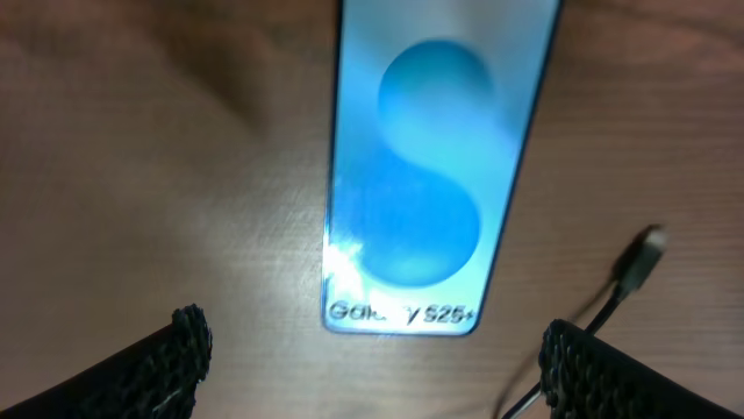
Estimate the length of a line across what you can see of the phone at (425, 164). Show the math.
Real size ≈ 7.4 cm
Opposite edges: (332, 157), (517, 171)
Apparent size = √((517 − 332)² + (171 − 157)²) = 186 px
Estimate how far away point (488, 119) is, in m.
0.142
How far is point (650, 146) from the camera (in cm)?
16.1
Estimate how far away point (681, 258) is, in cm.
18.7
